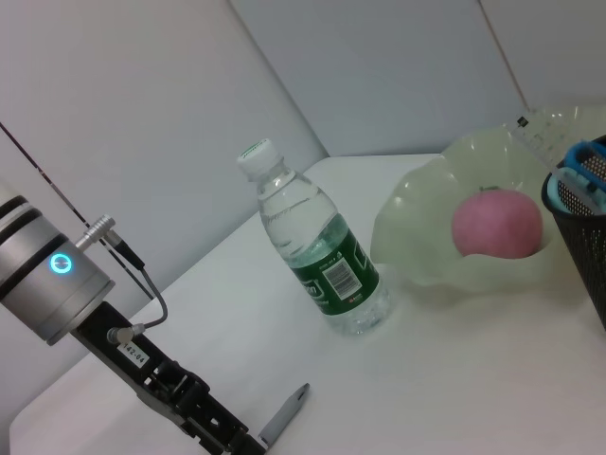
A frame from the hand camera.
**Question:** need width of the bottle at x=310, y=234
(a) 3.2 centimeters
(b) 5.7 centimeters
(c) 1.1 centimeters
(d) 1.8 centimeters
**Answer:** (b) 5.7 centimeters

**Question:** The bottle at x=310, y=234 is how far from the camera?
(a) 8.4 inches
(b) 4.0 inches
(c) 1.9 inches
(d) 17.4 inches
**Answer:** (d) 17.4 inches

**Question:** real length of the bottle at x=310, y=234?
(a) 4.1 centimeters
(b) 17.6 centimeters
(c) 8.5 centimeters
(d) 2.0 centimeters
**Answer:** (b) 17.6 centimeters

